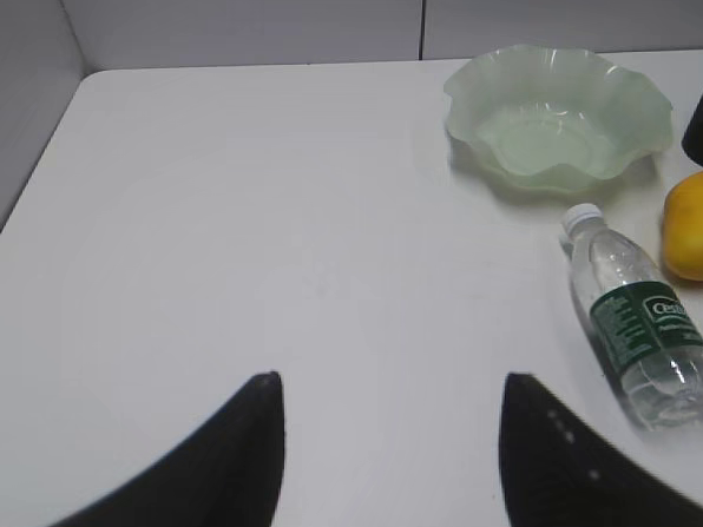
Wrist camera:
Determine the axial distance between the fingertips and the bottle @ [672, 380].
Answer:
19.9 cm
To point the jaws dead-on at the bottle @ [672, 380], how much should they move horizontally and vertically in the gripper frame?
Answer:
right: 17.2 cm, down: 11.9 cm
